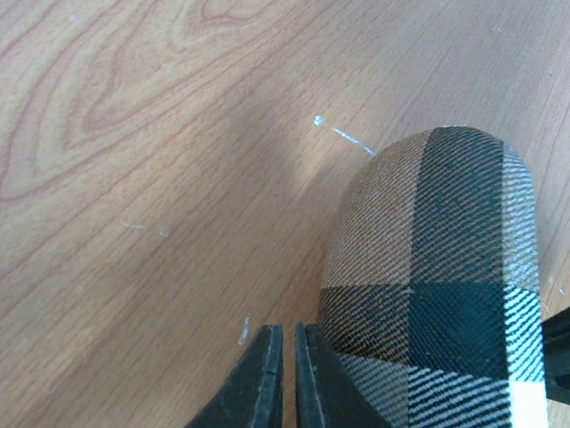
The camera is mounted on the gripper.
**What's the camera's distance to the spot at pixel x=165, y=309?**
I'd estimate 11.9cm.

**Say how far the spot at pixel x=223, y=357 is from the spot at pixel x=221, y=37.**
About 12.3cm apart.

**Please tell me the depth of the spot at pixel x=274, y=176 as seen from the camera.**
That's 14.3cm.

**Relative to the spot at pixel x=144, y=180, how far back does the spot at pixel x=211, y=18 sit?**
Roughly 2.3cm farther from the camera.

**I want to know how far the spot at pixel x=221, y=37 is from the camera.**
It's about 14.8cm away.

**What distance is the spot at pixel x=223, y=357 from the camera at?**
The depth is 12.2cm.

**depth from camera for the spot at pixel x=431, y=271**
Approximately 8.8cm.

